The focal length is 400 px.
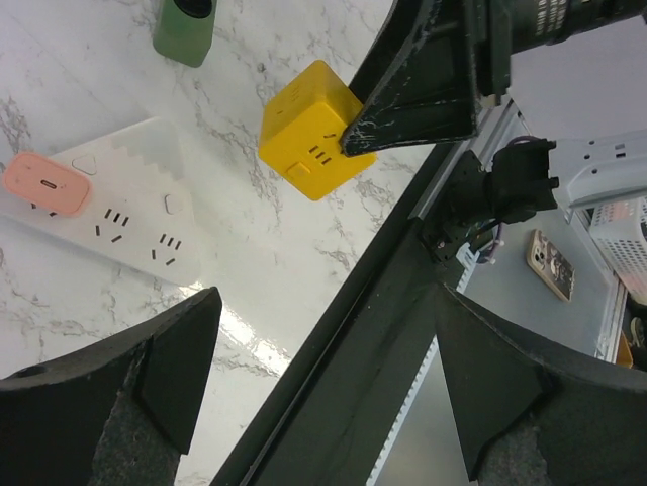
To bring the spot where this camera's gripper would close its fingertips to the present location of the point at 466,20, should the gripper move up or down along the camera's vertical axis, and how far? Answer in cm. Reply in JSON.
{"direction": "up", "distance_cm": 12.6}

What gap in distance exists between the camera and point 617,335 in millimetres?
834

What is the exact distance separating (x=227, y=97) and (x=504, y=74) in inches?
10.78

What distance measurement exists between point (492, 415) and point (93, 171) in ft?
0.965

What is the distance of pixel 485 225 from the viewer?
60.2 cm

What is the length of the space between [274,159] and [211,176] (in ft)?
0.459

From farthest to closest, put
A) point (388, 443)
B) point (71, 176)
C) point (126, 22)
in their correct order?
1. point (388, 443)
2. point (126, 22)
3. point (71, 176)

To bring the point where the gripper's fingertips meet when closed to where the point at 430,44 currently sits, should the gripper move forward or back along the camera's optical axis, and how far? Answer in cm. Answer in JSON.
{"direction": "forward", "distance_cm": 5.6}

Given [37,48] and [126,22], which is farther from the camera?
[126,22]

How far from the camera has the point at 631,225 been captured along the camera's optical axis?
76.7 cm

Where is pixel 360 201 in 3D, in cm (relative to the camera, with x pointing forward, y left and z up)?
(47.8, -3.7, 5.1)

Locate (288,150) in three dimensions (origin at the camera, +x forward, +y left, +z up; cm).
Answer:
(25.2, 2.6, 6.0)

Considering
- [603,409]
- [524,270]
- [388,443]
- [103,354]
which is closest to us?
[603,409]

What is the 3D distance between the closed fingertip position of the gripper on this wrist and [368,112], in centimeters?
12.8

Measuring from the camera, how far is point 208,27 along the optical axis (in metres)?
0.365

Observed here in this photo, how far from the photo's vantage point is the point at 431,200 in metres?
0.549

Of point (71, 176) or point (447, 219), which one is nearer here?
point (71, 176)

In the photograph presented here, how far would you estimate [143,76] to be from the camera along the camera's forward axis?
0.351 meters

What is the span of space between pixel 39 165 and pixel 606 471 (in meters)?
0.286

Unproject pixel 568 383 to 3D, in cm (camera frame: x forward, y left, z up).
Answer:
(6.4, -3.9, -2.3)

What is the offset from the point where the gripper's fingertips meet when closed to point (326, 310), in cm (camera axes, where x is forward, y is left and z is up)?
(28.0, 0.2, -5.3)

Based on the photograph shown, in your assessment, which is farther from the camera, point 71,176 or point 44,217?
point 44,217

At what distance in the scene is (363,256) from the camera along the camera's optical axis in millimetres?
473

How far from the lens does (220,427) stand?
34.2 cm

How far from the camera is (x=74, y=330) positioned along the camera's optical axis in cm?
29.2

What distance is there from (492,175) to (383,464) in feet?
1.188

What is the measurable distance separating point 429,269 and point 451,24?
365mm
